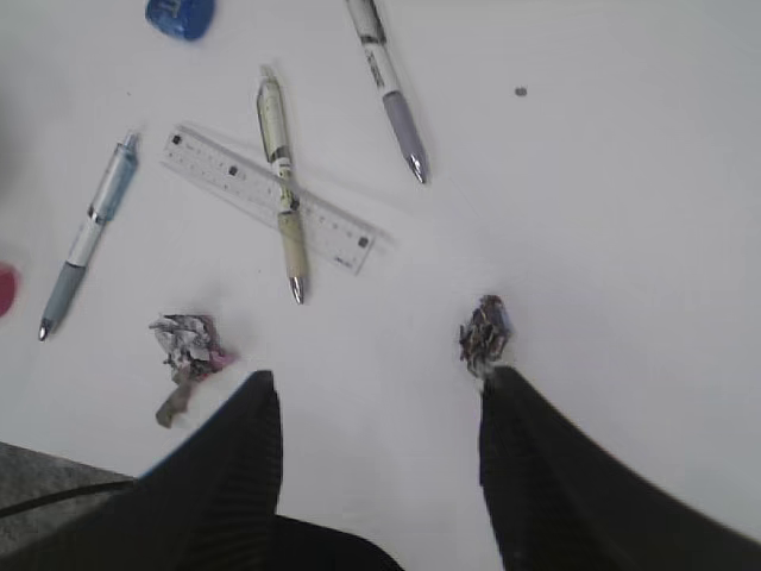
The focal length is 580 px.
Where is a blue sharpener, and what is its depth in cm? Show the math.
Pixel: (181, 18)
Edge pixels: (148, 20), (211, 20)
Apparent span = 211 - 148 = 63 px
Actual span ≈ 4.0 cm
Distance = focal length · actual span / apparent span = 580 · 4.0 / 63 = 36.8 cm
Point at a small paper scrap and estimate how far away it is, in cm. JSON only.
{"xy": [188, 339], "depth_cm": 34.8}
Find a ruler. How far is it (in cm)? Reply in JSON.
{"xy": [339, 237], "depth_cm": 32.5}
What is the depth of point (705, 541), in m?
0.063
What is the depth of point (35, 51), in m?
0.415
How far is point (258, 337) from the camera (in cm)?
35.2
